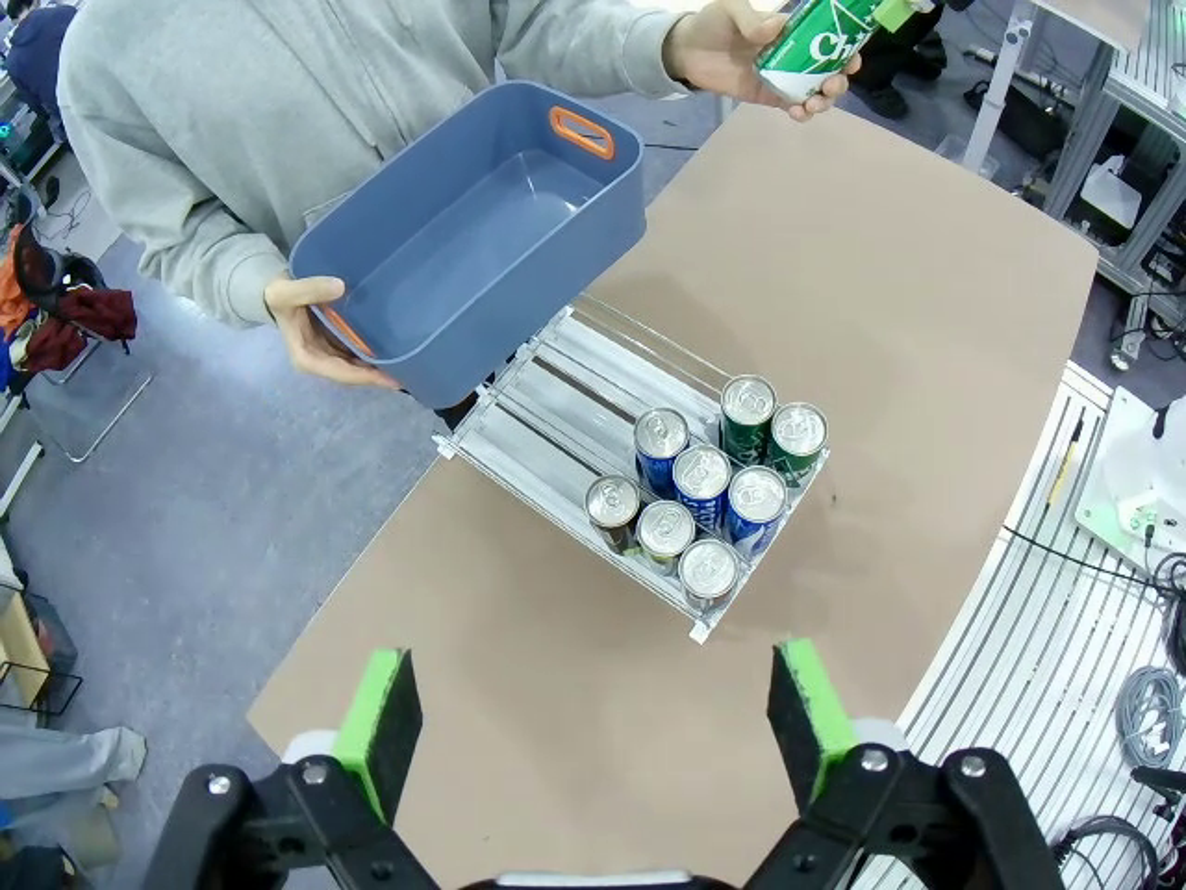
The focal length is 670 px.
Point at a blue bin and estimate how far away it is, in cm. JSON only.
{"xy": [488, 223], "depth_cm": 60.9}
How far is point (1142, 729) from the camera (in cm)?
62.0
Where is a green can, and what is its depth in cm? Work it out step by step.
Position in the image: (801, 425)
Opposite edges: (772, 431), (820, 455)
Span in the image = √((820 − 772)² + (455 − 431)²) = 54 px
Actual span ≈ 4.9 cm
Distance from the camera = focal length × actual span / span in the image = 670 × 4.9 / 54 = 60.8 cm
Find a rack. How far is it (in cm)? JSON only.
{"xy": [549, 427], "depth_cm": 77.3}
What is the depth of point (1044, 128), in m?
1.884
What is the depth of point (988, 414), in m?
0.700
